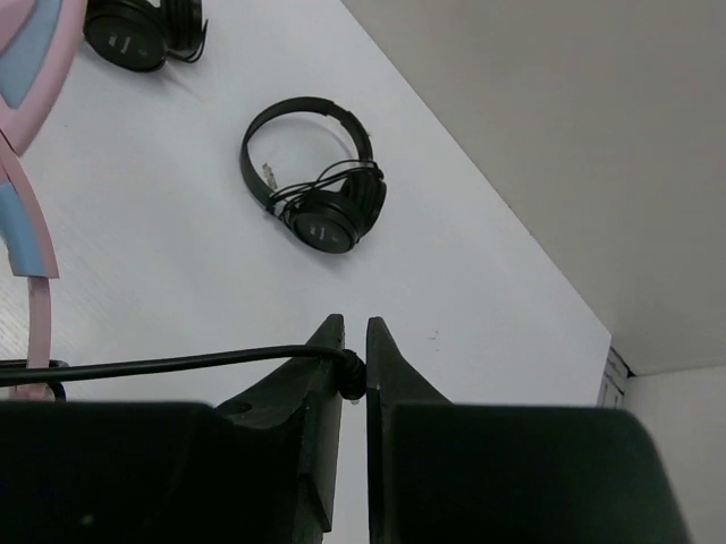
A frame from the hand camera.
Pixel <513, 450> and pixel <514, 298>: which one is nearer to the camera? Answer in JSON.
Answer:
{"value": "pixel <513, 450>"}
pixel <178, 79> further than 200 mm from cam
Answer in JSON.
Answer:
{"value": true}
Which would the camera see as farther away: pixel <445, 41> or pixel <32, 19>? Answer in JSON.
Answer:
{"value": "pixel <445, 41>"}
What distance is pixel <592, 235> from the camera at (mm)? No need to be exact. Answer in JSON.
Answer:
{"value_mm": 654}
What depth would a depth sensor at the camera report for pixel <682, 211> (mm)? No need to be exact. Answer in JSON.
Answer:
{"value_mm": 566}
